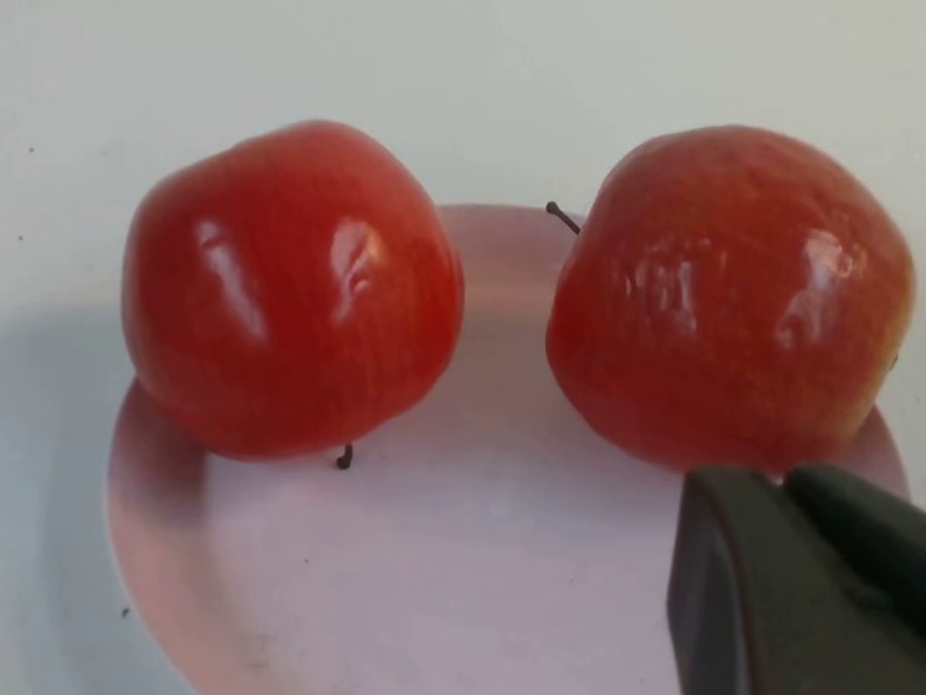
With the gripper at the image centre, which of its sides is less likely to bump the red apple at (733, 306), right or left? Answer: Left
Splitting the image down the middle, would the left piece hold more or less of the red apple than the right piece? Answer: Less
